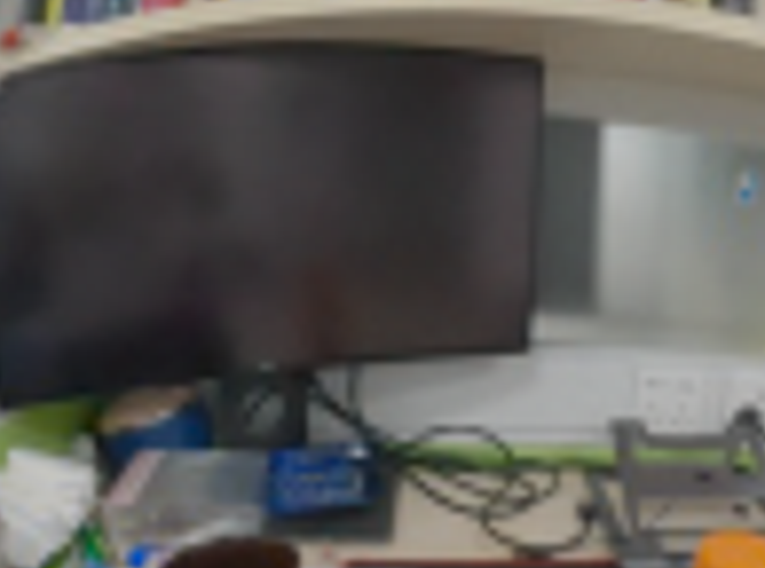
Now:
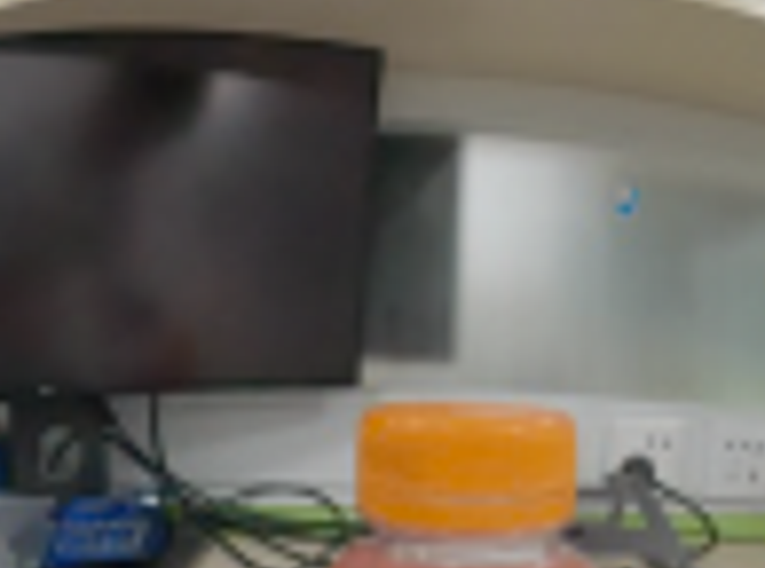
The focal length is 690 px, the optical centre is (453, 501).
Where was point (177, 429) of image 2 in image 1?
[370, 386]
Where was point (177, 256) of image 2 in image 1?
[377, 250]
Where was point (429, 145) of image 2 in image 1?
[573, 128]
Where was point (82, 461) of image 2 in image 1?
[280, 414]
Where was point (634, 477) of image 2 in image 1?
[747, 427]
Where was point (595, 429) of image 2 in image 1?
[715, 382]
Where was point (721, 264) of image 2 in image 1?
out of view
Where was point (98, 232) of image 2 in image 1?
[305, 232]
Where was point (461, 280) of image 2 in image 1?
[608, 256]
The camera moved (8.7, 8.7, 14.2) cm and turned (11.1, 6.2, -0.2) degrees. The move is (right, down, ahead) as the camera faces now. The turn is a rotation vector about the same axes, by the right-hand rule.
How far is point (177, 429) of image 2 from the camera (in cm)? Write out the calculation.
Same point in image 1: (370, 386)
Lens distortion: too large to triangulate
Estimated depth ≈ 65.0 cm
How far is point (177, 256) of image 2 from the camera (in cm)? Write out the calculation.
Same point in image 1: (377, 250)
Lens distortion: too large to triangulate
Estimated depth ≈ 51.9 cm
